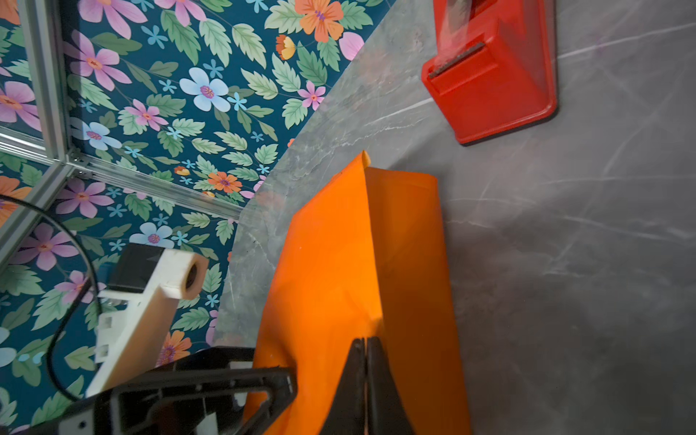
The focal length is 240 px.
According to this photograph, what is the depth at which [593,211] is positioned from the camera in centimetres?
11.8

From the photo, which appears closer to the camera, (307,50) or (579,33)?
(579,33)

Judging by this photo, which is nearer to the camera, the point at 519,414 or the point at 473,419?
the point at 473,419

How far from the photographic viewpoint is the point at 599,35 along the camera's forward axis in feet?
0.459

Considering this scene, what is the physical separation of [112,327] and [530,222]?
10.54 inches

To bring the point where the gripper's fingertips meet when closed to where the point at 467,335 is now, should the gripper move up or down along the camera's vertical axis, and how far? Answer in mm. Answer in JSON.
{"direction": "down", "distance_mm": 19}

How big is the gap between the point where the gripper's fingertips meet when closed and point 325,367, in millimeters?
39

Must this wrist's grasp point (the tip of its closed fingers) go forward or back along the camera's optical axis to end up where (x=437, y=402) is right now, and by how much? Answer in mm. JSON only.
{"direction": "forward", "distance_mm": 19}

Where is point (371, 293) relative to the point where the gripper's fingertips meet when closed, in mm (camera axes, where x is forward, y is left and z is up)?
(13, -4, 16)

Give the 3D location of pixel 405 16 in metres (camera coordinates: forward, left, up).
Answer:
(0.322, -0.054, 0.241)

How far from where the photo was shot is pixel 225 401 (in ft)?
0.221

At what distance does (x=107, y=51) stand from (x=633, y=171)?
699mm

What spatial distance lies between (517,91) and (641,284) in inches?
3.96

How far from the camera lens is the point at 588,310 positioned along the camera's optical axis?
0.359 feet

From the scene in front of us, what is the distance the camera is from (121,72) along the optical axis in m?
0.453

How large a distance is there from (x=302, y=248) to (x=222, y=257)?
70.0 centimetres

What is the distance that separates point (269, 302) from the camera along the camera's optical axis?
186mm

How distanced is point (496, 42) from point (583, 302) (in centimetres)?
12.1

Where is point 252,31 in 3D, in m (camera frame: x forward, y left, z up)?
(0.416, 0.193, 0.288)

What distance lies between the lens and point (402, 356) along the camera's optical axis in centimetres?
10.4

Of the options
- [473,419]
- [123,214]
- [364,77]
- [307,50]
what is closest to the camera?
[473,419]

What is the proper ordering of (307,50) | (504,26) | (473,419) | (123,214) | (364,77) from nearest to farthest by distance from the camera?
(473,419), (504,26), (364,77), (307,50), (123,214)

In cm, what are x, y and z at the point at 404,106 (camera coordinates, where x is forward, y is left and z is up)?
(26.3, -4.3, 10.5)

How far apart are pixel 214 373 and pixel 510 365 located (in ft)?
0.511

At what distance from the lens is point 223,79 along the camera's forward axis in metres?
0.476

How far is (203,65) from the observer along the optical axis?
1.492ft
